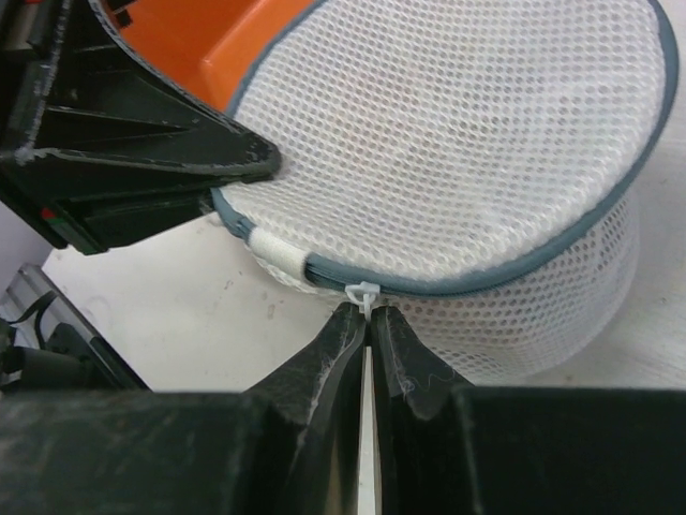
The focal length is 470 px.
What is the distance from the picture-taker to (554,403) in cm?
3.2

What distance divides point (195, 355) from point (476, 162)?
0.310m

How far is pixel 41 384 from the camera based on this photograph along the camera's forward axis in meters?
0.409

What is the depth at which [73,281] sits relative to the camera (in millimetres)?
571

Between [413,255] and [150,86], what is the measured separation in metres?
0.128

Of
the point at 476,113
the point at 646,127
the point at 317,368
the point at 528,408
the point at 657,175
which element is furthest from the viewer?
the point at 657,175

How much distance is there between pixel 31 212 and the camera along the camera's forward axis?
0.578 ft

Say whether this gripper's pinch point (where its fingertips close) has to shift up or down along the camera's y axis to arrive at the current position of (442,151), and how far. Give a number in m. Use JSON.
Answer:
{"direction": "up", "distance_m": 0.055}

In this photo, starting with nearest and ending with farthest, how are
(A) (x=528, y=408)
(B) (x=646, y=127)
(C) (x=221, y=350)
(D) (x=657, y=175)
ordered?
(A) (x=528, y=408)
(B) (x=646, y=127)
(D) (x=657, y=175)
(C) (x=221, y=350)

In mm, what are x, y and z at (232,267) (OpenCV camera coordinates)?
(-94, 9, 405)

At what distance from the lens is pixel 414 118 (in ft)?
0.572

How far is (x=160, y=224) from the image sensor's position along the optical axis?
191mm

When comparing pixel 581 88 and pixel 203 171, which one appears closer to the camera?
pixel 581 88

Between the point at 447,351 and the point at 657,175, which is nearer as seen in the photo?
the point at 447,351

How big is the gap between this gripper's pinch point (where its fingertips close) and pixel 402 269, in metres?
0.021

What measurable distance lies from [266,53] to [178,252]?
0.995 ft

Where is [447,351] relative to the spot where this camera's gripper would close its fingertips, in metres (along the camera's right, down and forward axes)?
(0.031, 0.017, 0.021)

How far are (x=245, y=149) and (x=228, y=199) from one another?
0.020 m

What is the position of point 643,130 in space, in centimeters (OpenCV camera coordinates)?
(8.7, -3.7, 12.8)

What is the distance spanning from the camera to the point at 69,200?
17.8cm

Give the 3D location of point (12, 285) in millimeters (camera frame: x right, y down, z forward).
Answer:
(-448, 38, 659)

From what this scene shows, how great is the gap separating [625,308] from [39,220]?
0.256m

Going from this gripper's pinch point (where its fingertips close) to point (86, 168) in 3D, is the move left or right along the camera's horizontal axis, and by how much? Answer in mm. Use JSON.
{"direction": "left", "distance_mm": 93}

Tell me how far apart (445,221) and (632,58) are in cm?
7.7

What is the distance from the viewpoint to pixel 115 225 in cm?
18.9

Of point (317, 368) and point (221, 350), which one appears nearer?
point (317, 368)

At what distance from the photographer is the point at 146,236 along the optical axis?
0.642 feet
